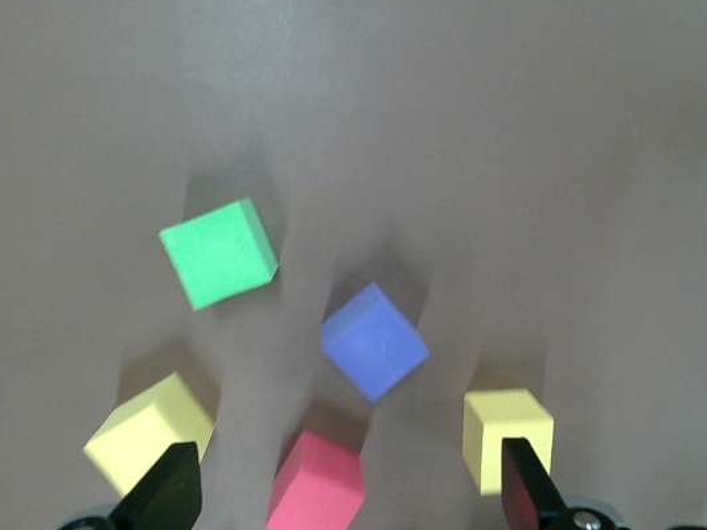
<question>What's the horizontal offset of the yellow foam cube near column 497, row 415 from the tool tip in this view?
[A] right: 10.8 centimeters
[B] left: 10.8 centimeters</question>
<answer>[A]</answer>
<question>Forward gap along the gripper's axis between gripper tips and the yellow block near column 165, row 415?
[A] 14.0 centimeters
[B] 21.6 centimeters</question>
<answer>[B]</answer>
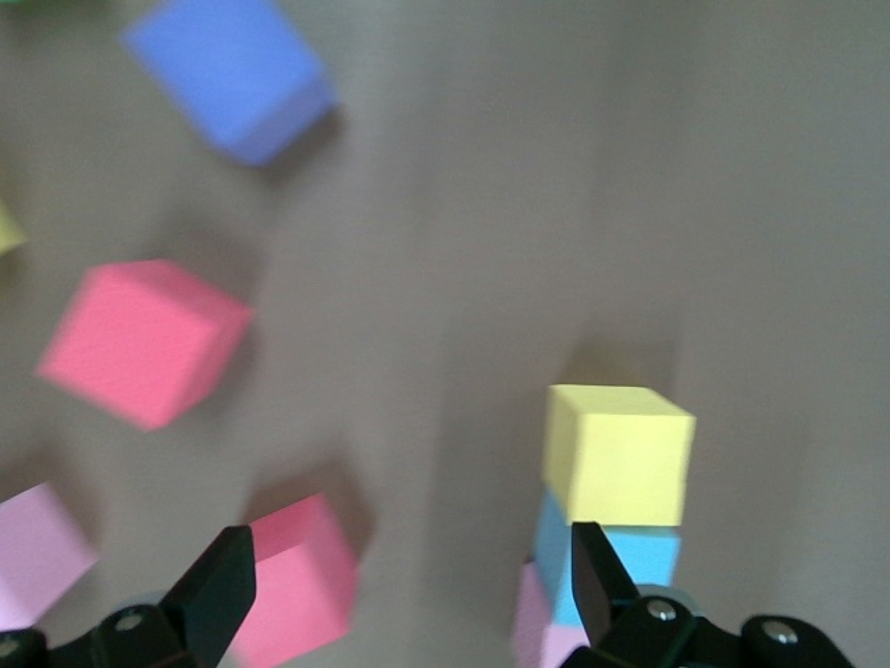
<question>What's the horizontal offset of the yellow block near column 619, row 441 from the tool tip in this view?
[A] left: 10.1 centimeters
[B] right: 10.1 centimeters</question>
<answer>[B]</answer>
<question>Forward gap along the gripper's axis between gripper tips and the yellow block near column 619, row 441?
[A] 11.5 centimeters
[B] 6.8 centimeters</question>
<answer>[A]</answer>
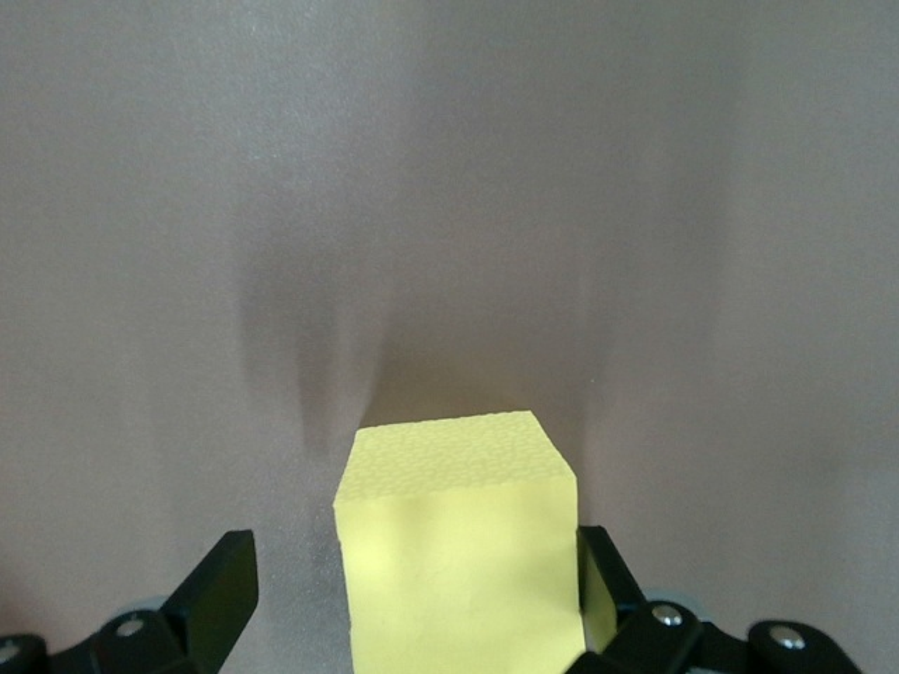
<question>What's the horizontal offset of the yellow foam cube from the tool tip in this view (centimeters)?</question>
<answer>Right: 1.2 centimeters</answer>
